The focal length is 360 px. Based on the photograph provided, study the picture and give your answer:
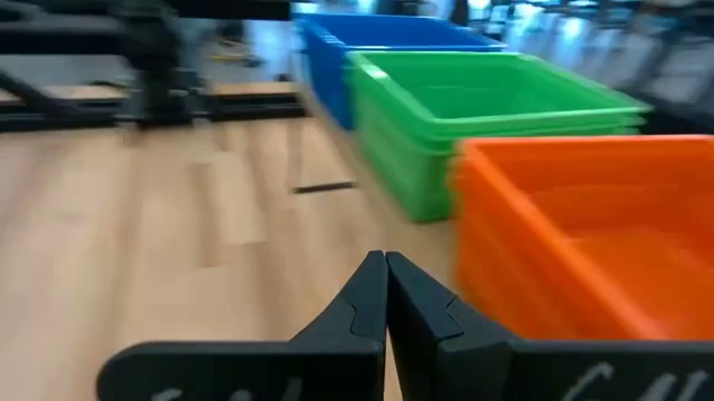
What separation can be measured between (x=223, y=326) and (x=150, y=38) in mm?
439

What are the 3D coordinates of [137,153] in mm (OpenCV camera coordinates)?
(-311, -70, 511)

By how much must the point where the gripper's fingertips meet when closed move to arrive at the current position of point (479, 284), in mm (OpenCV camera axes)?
(42, 17, 48)

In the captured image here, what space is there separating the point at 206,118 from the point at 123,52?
0.470 feet

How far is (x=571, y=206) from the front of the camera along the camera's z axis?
187 millimetres

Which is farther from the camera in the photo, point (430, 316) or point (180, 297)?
point (180, 297)

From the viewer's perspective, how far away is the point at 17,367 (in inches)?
10.49

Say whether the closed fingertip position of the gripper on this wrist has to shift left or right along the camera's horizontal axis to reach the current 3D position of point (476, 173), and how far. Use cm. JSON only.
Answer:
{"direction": "right", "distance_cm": 3.4}

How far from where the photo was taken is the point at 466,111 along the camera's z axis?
29.4 cm

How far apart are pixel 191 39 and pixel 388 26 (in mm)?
361

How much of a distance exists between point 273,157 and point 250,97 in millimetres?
199

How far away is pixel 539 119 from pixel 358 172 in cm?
12.3

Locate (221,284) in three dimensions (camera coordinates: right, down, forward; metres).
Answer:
(-0.130, 0.079, 0.346)

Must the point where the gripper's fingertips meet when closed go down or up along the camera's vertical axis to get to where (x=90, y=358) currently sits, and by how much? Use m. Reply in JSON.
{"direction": "down", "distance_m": 0.102}

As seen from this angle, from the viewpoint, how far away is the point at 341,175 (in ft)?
1.707

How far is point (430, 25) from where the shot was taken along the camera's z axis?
14.48 inches

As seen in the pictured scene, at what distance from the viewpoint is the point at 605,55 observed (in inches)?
126.17

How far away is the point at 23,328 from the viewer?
0.952 ft

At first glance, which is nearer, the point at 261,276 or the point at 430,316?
the point at 430,316

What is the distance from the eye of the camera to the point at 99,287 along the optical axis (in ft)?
1.077

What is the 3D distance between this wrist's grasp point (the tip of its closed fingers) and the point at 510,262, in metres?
0.049

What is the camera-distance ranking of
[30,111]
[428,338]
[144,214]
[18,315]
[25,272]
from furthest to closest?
[30,111], [144,214], [25,272], [18,315], [428,338]

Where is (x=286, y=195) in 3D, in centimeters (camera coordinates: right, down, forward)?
(-9.2, -0.9, 47.0)

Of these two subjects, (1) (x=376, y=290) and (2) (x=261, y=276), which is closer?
(1) (x=376, y=290)

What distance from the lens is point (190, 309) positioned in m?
0.320

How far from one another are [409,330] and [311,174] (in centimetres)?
44.8

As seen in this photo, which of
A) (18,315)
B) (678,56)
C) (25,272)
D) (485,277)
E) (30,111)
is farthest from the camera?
(678,56)
